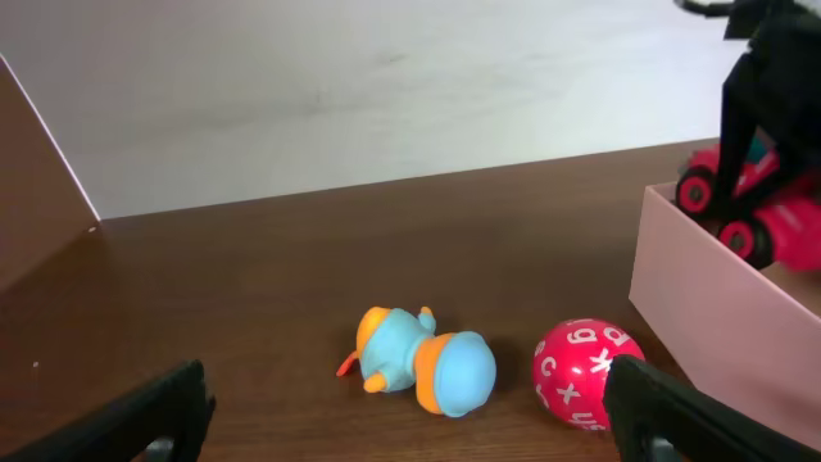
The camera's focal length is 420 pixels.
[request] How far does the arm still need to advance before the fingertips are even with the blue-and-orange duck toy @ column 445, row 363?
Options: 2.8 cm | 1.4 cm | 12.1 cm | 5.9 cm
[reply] 12.1 cm
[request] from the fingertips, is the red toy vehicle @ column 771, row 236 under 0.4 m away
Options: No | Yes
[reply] Yes
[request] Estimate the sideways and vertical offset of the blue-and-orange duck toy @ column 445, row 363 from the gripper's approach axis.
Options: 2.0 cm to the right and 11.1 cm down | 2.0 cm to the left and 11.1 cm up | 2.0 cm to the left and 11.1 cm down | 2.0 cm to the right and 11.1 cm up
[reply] 2.0 cm to the right and 11.1 cm down
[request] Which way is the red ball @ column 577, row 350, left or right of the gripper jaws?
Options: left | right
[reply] right
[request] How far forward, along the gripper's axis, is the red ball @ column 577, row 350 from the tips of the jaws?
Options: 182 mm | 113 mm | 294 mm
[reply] 113 mm
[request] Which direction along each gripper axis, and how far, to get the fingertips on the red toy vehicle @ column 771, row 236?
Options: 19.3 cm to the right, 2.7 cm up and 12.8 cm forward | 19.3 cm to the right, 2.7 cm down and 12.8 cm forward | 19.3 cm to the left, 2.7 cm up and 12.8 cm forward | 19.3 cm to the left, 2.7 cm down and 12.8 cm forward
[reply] 19.3 cm to the right, 2.7 cm down and 12.8 cm forward
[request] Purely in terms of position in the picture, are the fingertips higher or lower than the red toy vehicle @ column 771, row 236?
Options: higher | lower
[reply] lower
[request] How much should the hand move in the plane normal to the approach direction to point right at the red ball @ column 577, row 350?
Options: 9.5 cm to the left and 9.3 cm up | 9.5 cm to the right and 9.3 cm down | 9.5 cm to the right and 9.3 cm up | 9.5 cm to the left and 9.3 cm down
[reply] 9.5 cm to the right and 9.3 cm down
